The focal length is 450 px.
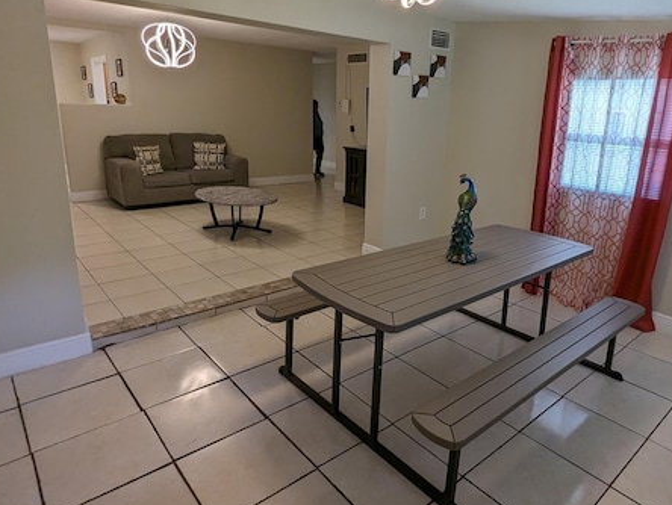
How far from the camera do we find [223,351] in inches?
112

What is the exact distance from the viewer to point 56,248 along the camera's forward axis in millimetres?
2585

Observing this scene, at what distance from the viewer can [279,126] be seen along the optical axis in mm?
7653

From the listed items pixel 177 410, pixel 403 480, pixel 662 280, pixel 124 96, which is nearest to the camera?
pixel 403 480

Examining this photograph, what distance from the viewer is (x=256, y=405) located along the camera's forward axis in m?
2.35

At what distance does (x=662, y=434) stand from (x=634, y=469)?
343 millimetres

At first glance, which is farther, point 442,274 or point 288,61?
point 288,61

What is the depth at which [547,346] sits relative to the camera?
6.64ft

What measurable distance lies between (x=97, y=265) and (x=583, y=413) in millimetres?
3764

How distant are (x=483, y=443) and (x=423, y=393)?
1.42 feet

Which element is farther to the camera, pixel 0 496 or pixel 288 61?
pixel 288 61

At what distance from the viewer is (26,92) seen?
2.31 metres

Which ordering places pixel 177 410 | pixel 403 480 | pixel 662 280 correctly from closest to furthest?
pixel 403 480, pixel 177 410, pixel 662 280

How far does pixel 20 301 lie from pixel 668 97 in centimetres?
393

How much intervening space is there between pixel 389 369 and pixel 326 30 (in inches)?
90.7

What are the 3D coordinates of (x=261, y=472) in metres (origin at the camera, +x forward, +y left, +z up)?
(1.95, 0.29, -0.88)

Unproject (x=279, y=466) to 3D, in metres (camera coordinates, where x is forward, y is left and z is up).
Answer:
(1.97, 0.22, -0.87)

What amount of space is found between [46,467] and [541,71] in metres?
3.77

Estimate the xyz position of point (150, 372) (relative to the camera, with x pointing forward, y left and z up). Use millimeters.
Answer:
(2644, 977, -637)

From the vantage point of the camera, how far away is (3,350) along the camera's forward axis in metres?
2.59

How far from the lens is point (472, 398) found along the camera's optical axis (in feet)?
5.49

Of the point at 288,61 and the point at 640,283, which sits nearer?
the point at 640,283

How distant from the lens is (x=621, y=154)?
2896 mm
